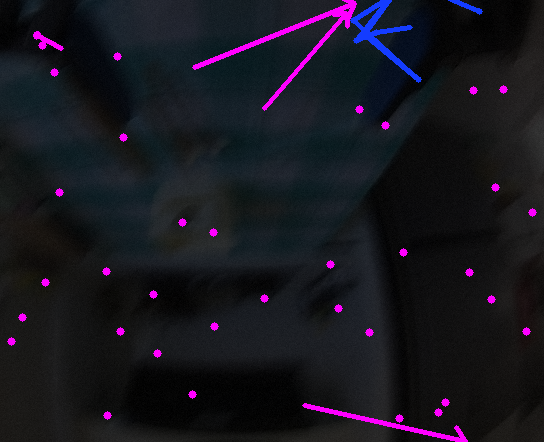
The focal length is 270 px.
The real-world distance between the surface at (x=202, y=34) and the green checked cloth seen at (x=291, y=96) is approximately 17 cm.
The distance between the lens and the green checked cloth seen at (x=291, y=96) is 38 cm.
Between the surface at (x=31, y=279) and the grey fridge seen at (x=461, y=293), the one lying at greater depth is the grey fridge seen at (x=461, y=293).
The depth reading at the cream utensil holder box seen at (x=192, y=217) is 52 cm.
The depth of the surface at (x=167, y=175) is 54 cm.
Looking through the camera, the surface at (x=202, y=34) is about 27 cm away.
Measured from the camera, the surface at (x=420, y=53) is 6 cm away.
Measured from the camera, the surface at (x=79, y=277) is 103 cm away.
